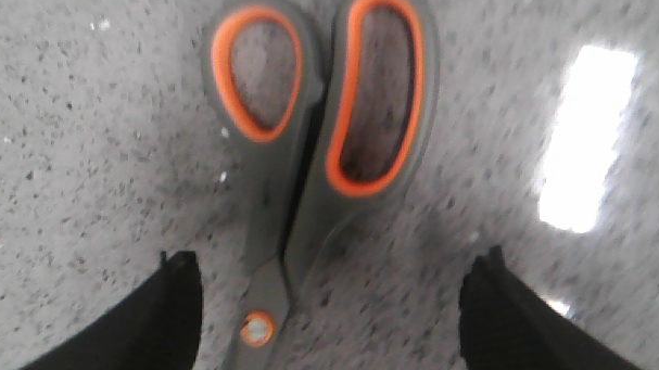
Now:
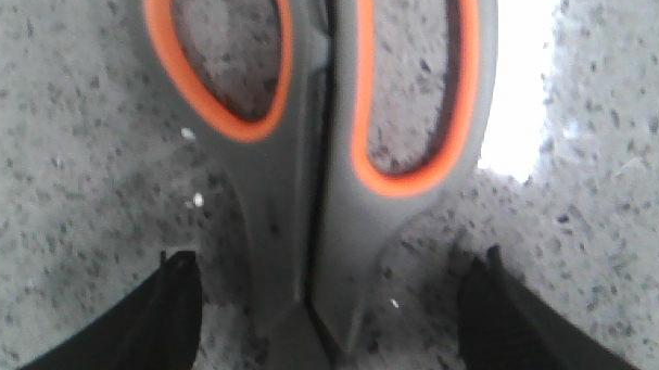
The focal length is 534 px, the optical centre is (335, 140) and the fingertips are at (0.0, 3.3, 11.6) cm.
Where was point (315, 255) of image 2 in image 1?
[291, 225]
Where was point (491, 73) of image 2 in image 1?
[427, 124]
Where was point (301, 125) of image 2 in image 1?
[296, 137]
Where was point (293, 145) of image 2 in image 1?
[289, 150]
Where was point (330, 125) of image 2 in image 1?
[317, 140]
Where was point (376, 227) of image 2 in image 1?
[335, 212]
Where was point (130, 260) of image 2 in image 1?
[171, 209]
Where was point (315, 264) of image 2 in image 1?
[290, 231]
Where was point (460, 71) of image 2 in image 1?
[409, 119]
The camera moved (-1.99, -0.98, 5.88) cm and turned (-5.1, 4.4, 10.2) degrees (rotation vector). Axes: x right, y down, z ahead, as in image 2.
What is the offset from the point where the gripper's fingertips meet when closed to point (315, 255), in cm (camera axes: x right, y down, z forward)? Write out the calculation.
Same point in image 1: (291, 225)
Lens distortion: small
With the camera's turn undone = (291, 225) rotated by (5.1, -4.4, -10.2) degrees = (262, 188)
Parallax in y = 188 − 255 = -67 px
Pixels from centre = 188 − 140 = 48 px
Depth = (focal length × move down − pixels from centre × move ahead) ÷ parallax = (534 × (-0.98) − 48 × 5.88) ÷ (-67) = (-523.32 − 282.24) ÷ (-67) = -805.56 ÷ (-67) = 12.0 cm
Right of the camera = (x − centre x) × depth ÷ focal length = (315 − 335) × 12.0 ÷ 534 = -0.4 cm
Down from the camera = (y − centre y) × depth ÷ focal length = (255 − 140) × 12.0 ÷ 534 = 2.6 cm
From the fingertips = (right, down, depth) − fingertips = (-0.4, 2.6, 12.0) − (0.0, 3.3, 11.6) = (-0.4, -0.7, 0.4) cm
Between the fingers? maybe
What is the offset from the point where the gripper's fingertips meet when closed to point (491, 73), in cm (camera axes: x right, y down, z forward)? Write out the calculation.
Same point in image 1: (427, 124)
Lens distortion: small
With the camera's turn undone = (427, 124) rotated by (5.1, -4.4, -10.2) degrees = (378, 64)
Parallax in x = 378 − 491 = -113 px
Pixels from centre = 378 − 335 = 43 px
Depth = (focal length × move right − pixels from centre × move ahead) ÷ parallax = (534 × (-1.99) − 43 × 5.88) ÷ (-113) = (-1062.66 − 252.84) ÷ (-113) = -1315.5 ÷ (-113) = 11.6 cm
Right of the camera = (x − centre x) × depth ÷ focal length = (491 − 335) × 11.6 ÷ 534 = 3.4 cm
Down from the camera = (y − centre y) × depth ÷ focal length = (73 − 140) × 11.6 ÷ 534 = -1.5 cm
From the fingertips = (right, down, depth) − fingertips = (3.4, -1.5, 11.6) − (0.0, 3.3, 11.6) = (3.4, -4.8, 0.0) cm
Between the fingers? no
